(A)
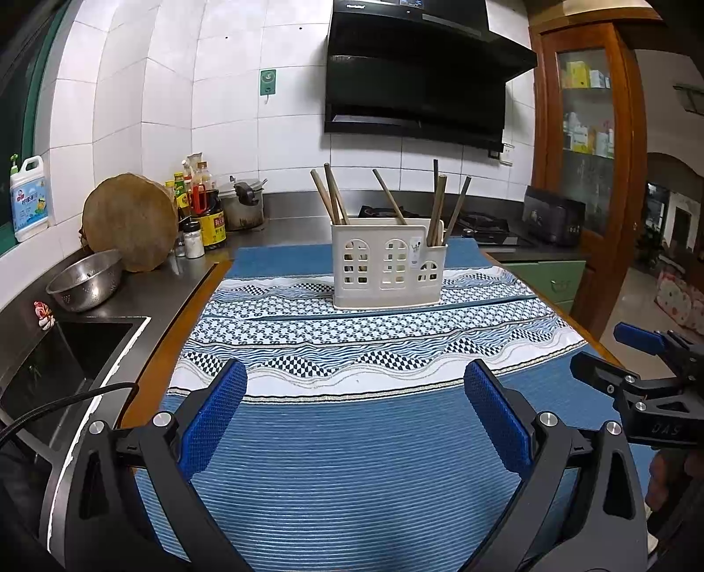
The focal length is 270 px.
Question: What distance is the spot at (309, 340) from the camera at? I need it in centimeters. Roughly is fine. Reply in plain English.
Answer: Depth: 39 centimeters.

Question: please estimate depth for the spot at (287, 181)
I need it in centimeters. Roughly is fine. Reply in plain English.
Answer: It's about 113 centimeters away.

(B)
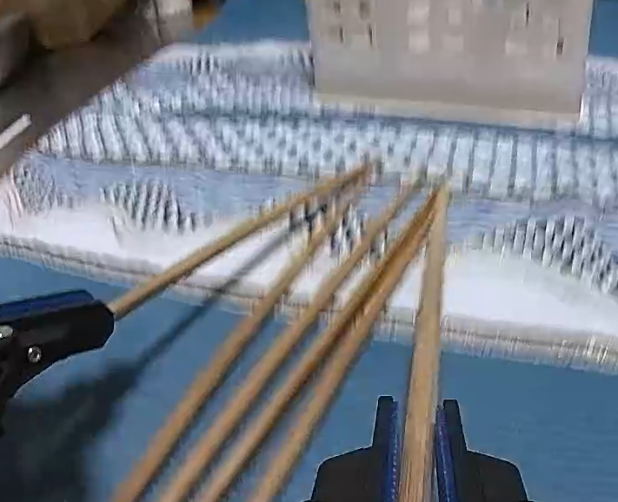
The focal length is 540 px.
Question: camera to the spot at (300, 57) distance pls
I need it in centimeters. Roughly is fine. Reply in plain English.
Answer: 48 centimeters.

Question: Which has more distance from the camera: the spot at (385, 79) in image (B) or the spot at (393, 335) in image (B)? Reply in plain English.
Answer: I think the spot at (385, 79) in image (B).

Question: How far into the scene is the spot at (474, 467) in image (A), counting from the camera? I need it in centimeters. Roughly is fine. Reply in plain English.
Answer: I'd estimate 21 centimeters.

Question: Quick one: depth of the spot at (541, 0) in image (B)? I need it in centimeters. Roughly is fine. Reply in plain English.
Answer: It's about 27 centimeters away.

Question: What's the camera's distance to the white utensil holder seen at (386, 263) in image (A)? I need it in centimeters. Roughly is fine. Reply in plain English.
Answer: It's roughly 43 centimeters from the lens.

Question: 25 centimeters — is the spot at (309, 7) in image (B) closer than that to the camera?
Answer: no

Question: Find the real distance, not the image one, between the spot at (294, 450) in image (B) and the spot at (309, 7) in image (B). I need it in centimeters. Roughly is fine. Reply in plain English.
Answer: About 29 centimeters.

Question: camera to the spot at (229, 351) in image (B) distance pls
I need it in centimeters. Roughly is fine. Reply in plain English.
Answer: Maybe 23 centimeters.

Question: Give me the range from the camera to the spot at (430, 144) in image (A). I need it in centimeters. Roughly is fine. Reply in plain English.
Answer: Maybe 114 centimeters.

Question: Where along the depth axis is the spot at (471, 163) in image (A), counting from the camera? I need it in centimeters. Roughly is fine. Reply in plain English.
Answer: Looks like 121 centimeters.

